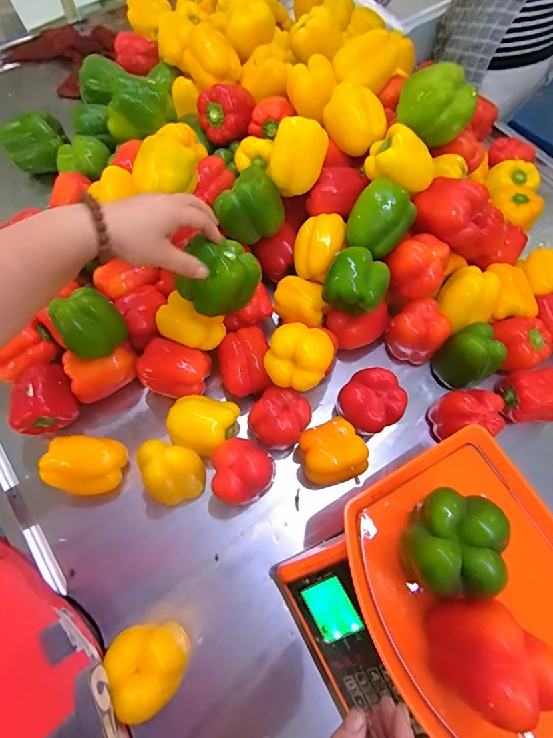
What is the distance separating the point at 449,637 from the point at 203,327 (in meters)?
0.414

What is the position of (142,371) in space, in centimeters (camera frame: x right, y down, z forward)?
(-18.3, 0.3, 52.3)

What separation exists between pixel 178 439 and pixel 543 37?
3.798 ft

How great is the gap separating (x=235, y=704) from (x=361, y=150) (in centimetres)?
85.9

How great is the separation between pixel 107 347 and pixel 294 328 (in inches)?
9.71

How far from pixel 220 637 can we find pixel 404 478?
446 mm

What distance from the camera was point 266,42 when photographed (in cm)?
68.3

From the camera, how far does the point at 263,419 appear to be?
0.486m

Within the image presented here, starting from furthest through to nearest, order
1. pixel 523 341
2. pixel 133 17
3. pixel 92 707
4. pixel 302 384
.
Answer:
pixel 133 17
pixel 523 341
pixel 302 384
pixel 92 707

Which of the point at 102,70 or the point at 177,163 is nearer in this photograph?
the point at 177,163

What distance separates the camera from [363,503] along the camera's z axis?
0.403 m

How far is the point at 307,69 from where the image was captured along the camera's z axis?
1.894 feet

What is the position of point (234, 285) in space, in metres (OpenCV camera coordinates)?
(-0.050, -0.098, 0.450)

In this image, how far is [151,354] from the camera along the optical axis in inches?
20.56

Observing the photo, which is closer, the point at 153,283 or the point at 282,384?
the point at 282,384

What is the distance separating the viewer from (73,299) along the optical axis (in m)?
0.462

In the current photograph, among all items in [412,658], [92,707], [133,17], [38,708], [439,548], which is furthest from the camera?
[133,17]

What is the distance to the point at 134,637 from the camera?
1.282 ft

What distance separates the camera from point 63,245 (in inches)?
12.81

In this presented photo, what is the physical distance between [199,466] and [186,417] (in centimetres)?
6.3

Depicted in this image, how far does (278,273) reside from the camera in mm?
605

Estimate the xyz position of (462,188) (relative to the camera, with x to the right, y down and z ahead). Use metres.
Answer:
(0.242, -0.235, 0.499)

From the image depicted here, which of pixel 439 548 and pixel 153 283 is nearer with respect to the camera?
pixel 439 548
